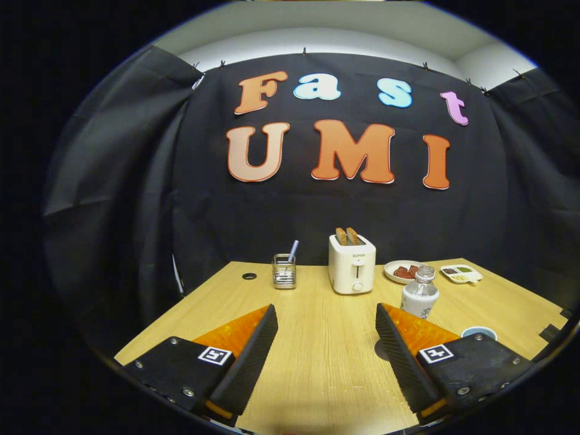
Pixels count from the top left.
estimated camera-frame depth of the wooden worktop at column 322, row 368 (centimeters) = 24.6
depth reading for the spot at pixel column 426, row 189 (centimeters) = 71.9
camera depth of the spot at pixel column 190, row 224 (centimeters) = 85.3
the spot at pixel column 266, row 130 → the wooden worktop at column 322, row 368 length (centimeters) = 92.6
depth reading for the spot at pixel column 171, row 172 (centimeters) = 80.0
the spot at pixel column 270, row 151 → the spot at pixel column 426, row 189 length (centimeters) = 70.4
